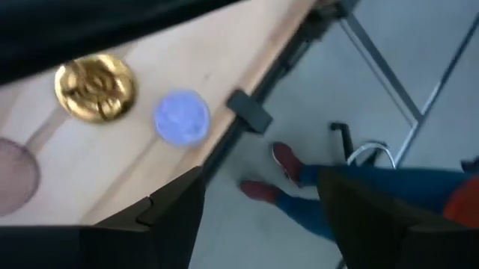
In this shot, which object is farther from the gripper's fingertips, the round violet holder at 182,118 or the gold holder at 95,87?
A) the round violet holder
B) the gold holder
B
The pink holder at 15,178 is the destination. Which way should the round violet holder at 182,118 be pushed: left or right?
A) left
B) right
A
quick one: in the image, would the round violet holder at 182,118 go down or up to get to the pink holder at 15,178?
A) down
B) up
A
